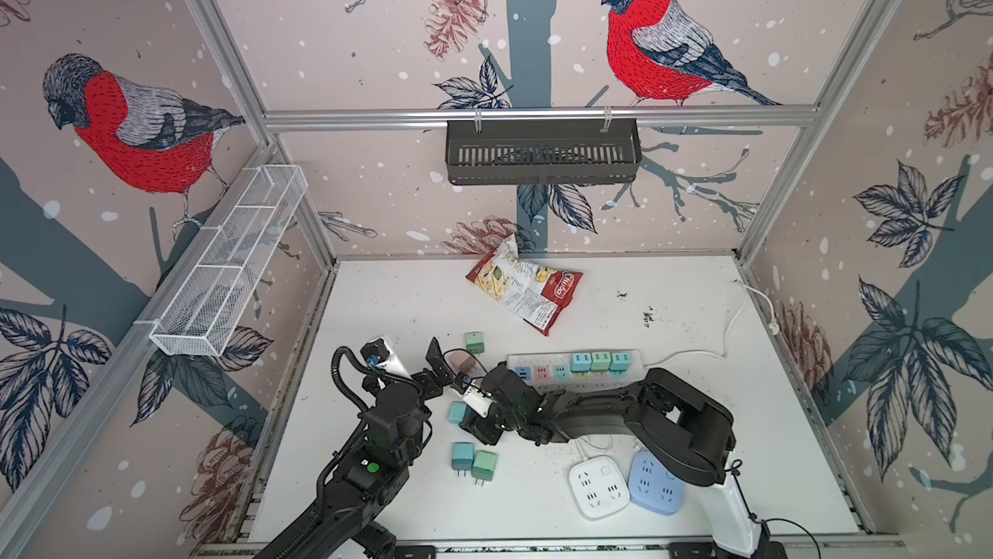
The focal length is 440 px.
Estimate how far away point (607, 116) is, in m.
0.912
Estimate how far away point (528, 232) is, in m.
1.229
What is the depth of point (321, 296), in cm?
121.2
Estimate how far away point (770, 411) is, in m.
0.935
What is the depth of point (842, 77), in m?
0.866
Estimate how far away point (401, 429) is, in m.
0.595
